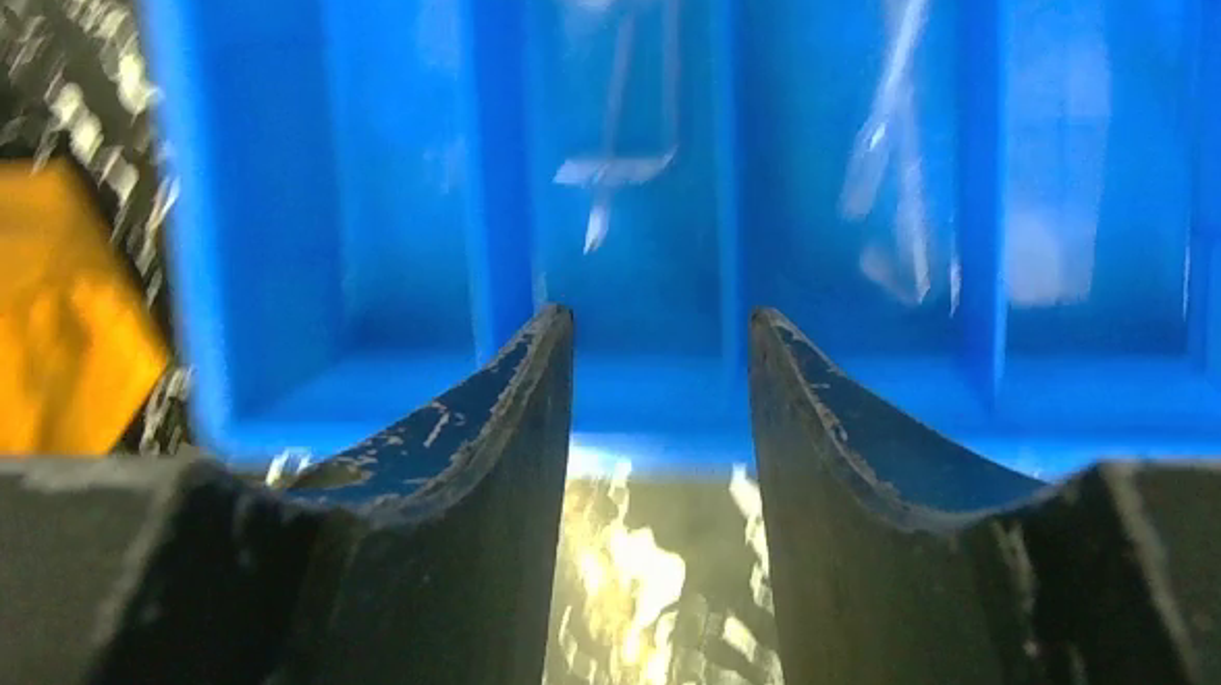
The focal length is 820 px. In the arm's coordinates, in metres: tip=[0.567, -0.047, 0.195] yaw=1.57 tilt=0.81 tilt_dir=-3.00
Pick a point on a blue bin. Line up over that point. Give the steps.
Blue bin: at (920, 48)
Where the gripper would land: (724, 249)
Gap right in the image ~ 0.070 m
Gap up in the image ~ 0.071 m
Image right, in the arm's axes = (cos(yaw), sin(yaw)) = (cos(1.57), sin(1.57)) = (0.001, 1.000)
Image up, in the arm's axes = (-sin(yaw), cos(yaw)) = (-1.000, 0.001)
Move = gap right * image right + gap up * image up = 0.070 * (0.001, 1.000) + 0.071 * (-1.000, 0.001) = (-0.071, 0.070) m
New position = tip + move = (0.567, -0.047) + (-0.071, 0.070) = (0.496, 0.023) m
Distance to move = sqrt((-0.071)**2 + 0.070**2) = 0.100 m
Lined up before moving (within 0.02 m)? 0.100 >= 0.02, so no
